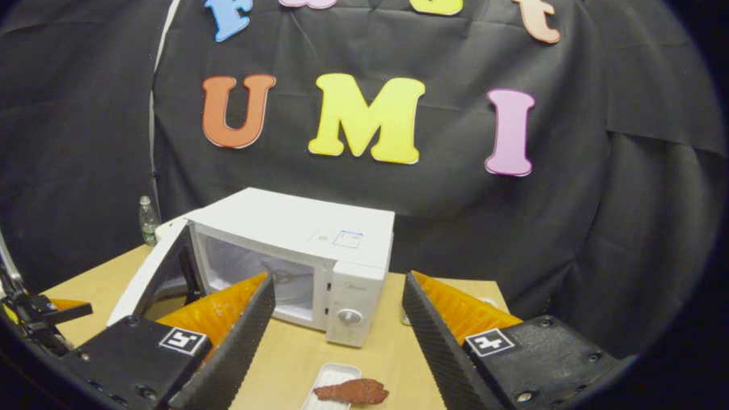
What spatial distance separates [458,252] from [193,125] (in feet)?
3.583

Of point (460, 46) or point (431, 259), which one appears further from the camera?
point (431, 259)

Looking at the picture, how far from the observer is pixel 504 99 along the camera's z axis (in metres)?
0.675

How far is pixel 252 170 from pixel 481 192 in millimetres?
785

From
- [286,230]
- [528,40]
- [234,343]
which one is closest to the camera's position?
[234,343]

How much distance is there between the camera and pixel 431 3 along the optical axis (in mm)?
621

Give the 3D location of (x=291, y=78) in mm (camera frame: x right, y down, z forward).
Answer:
(-238, -482, 747)

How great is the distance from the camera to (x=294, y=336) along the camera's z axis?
0.467 metres

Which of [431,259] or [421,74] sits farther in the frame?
[431,259]

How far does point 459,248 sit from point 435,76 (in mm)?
656

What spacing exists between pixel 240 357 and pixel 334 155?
0.808 metres

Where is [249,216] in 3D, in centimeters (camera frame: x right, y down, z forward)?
(-24.0, 3.2, 50.7)

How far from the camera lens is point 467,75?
69.2 centimetres

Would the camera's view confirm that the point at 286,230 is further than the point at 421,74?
No

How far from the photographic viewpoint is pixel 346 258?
0.405 m

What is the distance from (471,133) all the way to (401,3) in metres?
0.580

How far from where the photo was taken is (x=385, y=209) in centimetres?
86.7

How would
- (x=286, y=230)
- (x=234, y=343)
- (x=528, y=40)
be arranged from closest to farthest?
(x=234, y=343) < (x=286, y=230) < (x=528, y=40)

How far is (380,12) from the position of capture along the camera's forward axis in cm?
66.2

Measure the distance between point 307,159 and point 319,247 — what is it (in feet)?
1.670

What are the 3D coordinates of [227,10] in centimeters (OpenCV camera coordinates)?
(-53.1, -87.9, 64.4)

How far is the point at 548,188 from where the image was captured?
0.720 metres

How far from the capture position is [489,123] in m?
0.713
